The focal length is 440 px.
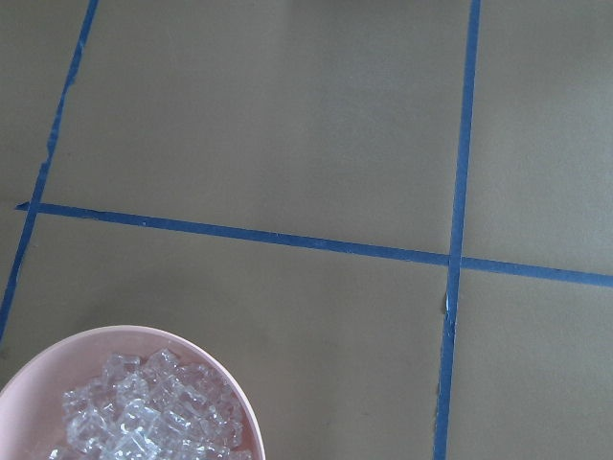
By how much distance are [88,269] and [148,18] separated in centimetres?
26.9

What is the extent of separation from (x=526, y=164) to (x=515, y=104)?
0.06 m

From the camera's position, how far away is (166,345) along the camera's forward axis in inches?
13.54

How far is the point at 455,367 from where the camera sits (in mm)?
375

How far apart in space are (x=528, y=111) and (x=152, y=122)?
36.5 centimetres

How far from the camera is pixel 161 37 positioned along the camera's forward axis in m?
0.46

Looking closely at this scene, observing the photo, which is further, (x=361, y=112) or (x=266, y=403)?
(x=361, y=112)

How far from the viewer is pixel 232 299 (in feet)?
1.31

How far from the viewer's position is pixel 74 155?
0.44 m

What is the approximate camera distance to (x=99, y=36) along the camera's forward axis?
18.42 inches

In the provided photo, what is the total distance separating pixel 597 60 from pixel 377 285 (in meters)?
0.31

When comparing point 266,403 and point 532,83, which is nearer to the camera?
point 266,403

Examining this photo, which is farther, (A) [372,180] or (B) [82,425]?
(A) [372,180]

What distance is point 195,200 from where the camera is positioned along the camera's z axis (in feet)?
1.38

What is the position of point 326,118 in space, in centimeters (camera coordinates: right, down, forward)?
(1.8, -10.7, 43.2)

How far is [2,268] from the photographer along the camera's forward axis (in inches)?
16.50

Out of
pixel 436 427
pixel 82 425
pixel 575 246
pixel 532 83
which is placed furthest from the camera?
pixel 532 83

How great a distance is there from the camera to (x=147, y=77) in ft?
1.49

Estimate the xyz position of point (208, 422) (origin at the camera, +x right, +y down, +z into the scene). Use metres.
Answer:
(-0.077, 0.150, 0.342)

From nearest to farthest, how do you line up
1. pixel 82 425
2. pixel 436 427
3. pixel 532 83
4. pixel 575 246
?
pixel 82 425 → pixel 436 427 → pixel 575 246 → pixel 532 83

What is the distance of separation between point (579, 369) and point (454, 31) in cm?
33.4

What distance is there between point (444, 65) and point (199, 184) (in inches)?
10.48

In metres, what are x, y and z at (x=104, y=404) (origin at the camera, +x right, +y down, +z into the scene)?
(-0.158, 0.138, 0.345)
